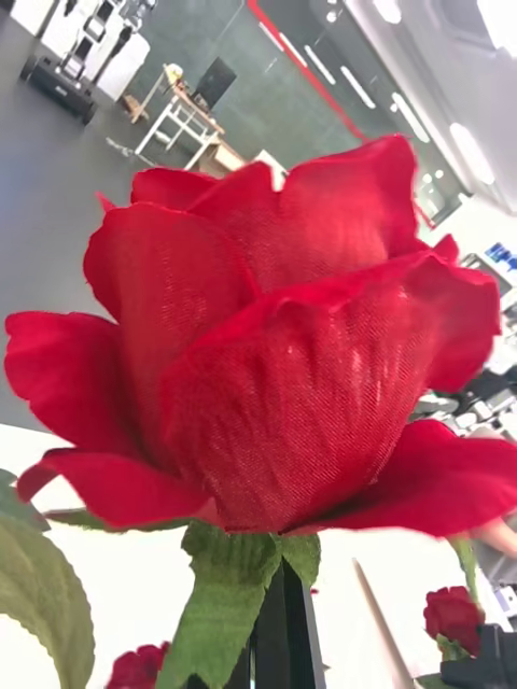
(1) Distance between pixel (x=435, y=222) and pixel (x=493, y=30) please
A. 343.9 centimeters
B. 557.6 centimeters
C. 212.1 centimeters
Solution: C
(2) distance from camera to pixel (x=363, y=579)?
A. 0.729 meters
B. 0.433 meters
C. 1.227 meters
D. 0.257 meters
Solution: A
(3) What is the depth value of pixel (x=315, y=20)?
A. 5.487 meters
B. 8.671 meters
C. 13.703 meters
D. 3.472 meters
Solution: D
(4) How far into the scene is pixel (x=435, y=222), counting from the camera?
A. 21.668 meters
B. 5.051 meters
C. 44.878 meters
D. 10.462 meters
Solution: B
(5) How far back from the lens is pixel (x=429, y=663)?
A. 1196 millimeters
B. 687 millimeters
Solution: B
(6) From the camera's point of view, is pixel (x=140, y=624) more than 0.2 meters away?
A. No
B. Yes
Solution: B
